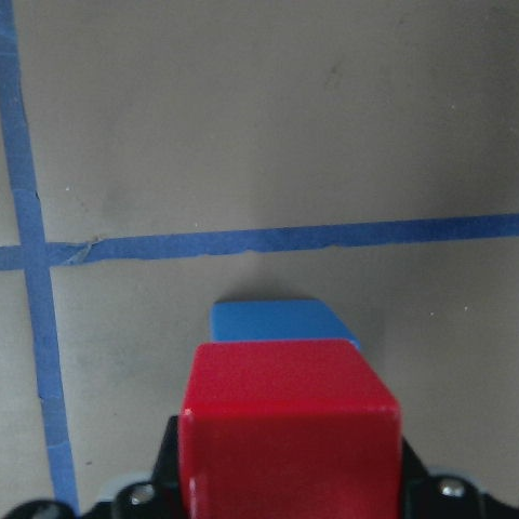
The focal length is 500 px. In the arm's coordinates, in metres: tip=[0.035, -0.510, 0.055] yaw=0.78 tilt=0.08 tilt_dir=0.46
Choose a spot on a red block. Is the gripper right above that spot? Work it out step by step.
Red block: pixel (290, 422)
Where the gripper would land: (257, 374)
Gap right in the picture ≈ -0.004 m
Gap up in the picture ≈ 0.028 m, after correcting for the viewing angle (in raw pixels, the point is below the landing spot)
Picture right, in the arm's axes = (cos(yaw), sin(yaw)) = (cos(0.78), sin(0.78)) = (0.711, 0.703)
Picture up, in the arm's axes = (-sin(yaw), cos(yaw)) = (-0.703, 0.711)
Move = gap right × picture right + gap up × picture up = -0.004 × (0.711, 0.703) + 0.028 × (-0.703, 0.711) = (-0.023, 0.017) m
New position = tip + move = (0.035, -0.510) + (-0.023, 0.017) = (0.012, -0.493) m
Length of the move = √((-0.023)² + 0.017²) = 0.029 m
Lined up (within 0.02 m)? 0.029 ≥ 0.02, so no
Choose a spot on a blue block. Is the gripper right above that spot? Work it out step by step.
Blue block: pixel (262, 321)
Where the gripper would land: (257, 374)
Gap right in the picture ≈ 0.000 m
Gap up in the picture ≈ 0.030 m
Picture right, in the arm's axes = (cos(yaw), sin(yaw)) = (cos(0.78), sin(0.78)) = (0.711, 0.703)
Picture up, in the arm's axes = (-sin(yaw), cos(yaw)) = (-0.703, 0.711)
Move = gap right × picture right + gap up × picture up = 0.000 × (0.711, 0.703) + 0.030 × (-0.703, 0.711) = (-0.021, 0.021) m
New position = tip + move = (0.035, -0.510) + (-0.021, 0.021) = (0.014, -0.489) m
Length of the move = √((-0.021)² + 0.021²) = 0.030 m
Lined up (within 0.02 m)? 0.030 ≥ 0.02, so no
